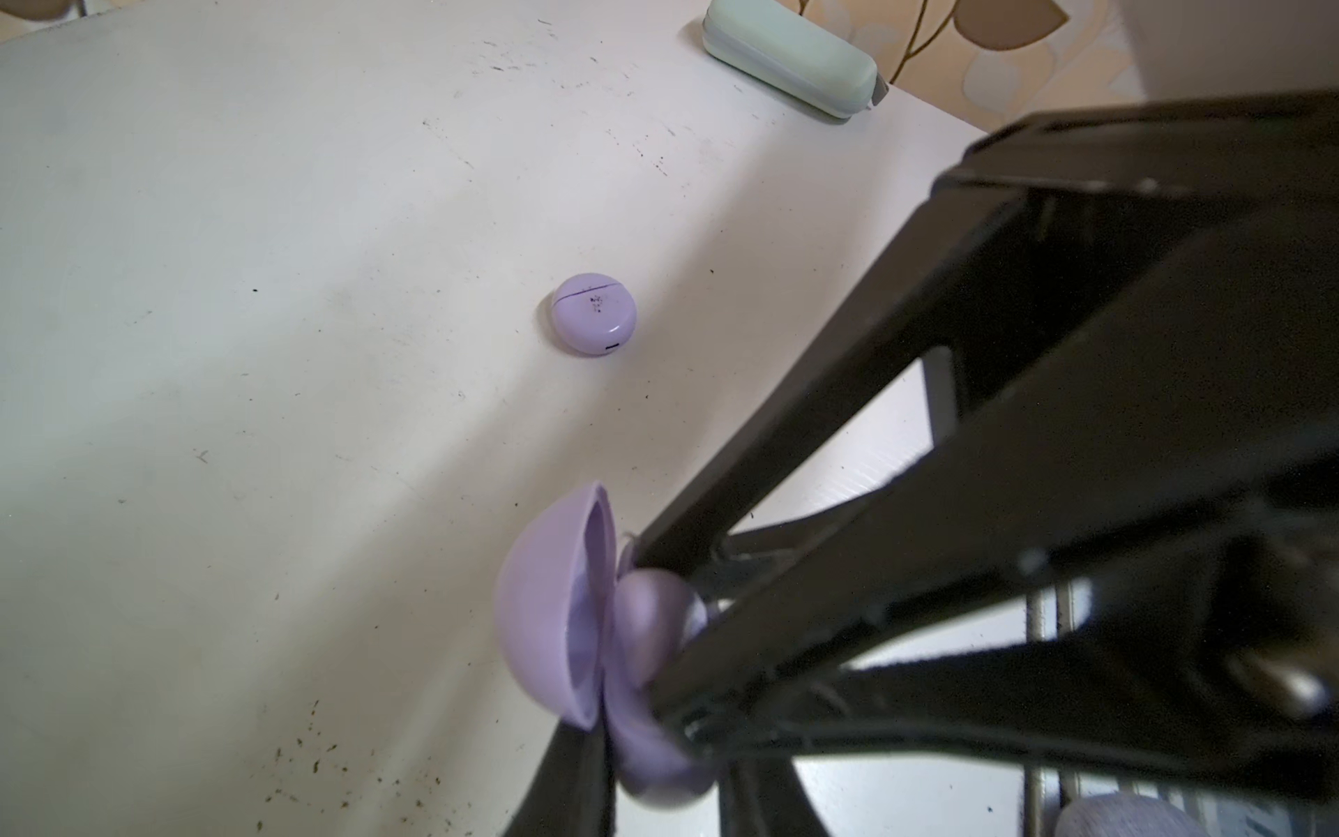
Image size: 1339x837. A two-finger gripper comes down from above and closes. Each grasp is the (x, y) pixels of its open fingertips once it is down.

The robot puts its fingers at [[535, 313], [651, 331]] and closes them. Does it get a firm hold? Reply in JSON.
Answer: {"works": true}

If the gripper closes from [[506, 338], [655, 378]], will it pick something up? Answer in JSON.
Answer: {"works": false, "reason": "slips"}

